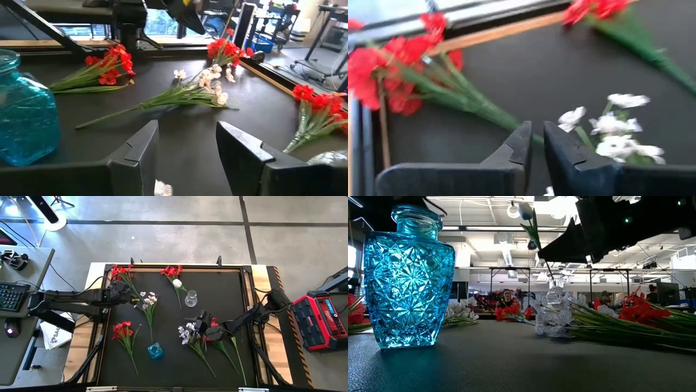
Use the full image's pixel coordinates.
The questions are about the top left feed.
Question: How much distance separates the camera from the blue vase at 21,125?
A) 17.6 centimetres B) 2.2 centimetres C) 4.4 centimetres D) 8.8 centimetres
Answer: A

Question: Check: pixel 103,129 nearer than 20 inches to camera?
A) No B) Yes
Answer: B

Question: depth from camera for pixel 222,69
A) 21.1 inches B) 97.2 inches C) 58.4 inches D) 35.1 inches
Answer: A

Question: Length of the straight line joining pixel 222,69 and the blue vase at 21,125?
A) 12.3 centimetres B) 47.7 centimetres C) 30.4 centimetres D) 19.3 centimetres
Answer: B

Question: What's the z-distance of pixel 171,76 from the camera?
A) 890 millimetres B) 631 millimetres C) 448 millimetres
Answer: C

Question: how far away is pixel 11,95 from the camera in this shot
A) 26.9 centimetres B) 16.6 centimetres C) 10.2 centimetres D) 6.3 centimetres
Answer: B

